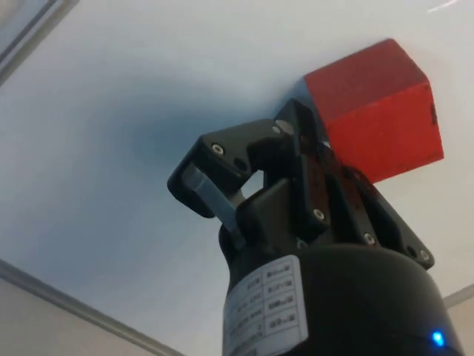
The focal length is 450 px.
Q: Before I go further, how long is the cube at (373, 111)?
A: approx. 6.7 centimeters
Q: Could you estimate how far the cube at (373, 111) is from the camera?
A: approx. 20.1 centimeters
